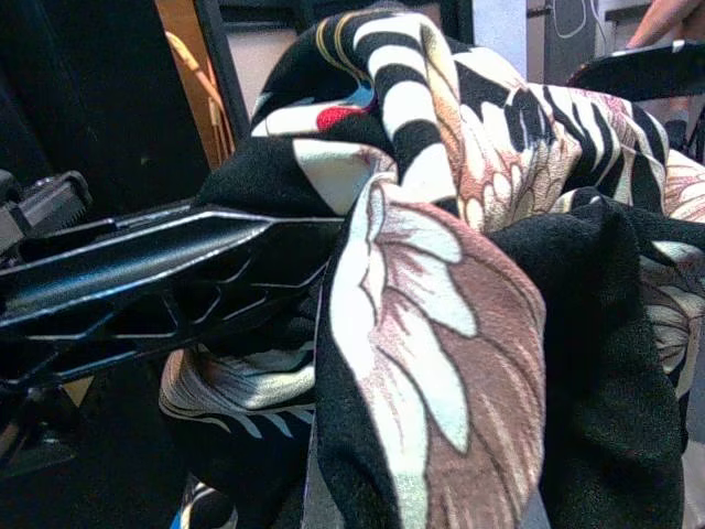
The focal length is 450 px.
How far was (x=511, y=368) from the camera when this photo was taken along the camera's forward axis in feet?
0.183

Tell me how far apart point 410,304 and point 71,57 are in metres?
0.425

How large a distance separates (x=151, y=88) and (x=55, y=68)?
0.241ft

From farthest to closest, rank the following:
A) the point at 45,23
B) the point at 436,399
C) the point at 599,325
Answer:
the point at 45,23, the point at 599,325, the point at 436,399

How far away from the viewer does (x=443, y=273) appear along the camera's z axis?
58 millimetres

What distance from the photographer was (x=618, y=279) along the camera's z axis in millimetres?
87

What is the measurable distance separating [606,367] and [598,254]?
3.0cm

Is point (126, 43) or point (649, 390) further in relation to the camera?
point (126, 43)

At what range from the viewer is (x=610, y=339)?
0.094 m

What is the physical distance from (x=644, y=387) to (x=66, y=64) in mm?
443

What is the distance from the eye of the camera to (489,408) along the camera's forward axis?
54 millimetres

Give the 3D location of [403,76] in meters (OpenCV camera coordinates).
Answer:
(0.008, -0.030, 0.073)

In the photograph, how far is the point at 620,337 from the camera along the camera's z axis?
0.094 meters

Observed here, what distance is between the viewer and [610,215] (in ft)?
0.267

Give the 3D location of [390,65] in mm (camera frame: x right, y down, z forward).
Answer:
(6, -32, 74)

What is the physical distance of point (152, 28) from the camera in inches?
15.77

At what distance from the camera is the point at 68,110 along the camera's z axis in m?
0.374

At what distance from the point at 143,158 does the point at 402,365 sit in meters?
0.425

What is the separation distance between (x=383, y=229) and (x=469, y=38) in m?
1.073

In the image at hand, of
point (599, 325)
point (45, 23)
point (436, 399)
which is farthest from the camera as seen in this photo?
point (45, 23)

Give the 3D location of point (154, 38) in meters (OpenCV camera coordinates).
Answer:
(-0.180, -0.199, 0.403)

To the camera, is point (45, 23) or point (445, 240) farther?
point (45, 23)

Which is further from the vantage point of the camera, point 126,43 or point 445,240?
point 126,43
